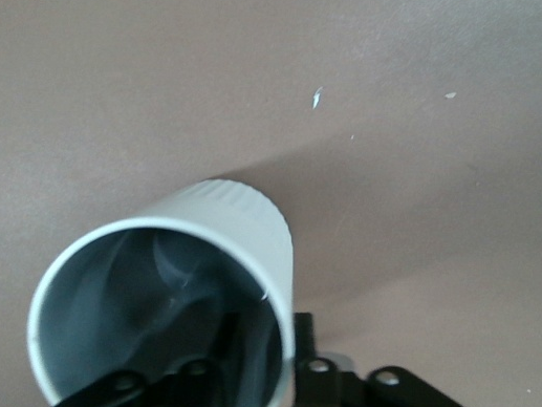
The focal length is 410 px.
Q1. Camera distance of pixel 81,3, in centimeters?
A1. About 19.7 centimeters

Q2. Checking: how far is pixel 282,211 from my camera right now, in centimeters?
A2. About 20.9 centimeters

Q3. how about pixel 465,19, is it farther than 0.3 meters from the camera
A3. No

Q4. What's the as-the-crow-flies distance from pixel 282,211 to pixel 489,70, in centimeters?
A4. About 12.3 centimeters

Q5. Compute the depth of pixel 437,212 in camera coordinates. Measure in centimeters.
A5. About 20.4 centimeters

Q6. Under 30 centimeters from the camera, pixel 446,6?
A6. Yes

